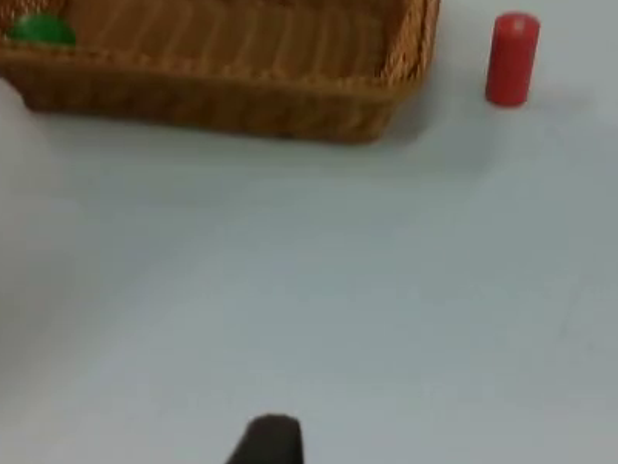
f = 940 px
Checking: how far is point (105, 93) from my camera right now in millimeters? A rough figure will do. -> 587 mm.
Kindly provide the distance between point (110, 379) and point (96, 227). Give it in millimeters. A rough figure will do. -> 109 mm.
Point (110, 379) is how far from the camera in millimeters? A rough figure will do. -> 477 mm.
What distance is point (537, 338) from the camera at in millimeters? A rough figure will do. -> 494 mm.
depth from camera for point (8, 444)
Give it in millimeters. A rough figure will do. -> 452 mm.
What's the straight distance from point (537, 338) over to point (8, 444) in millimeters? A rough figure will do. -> 269 mm.
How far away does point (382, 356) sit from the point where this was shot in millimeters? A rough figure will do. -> 486 mm.
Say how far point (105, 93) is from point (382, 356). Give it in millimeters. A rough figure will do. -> 245 mm.
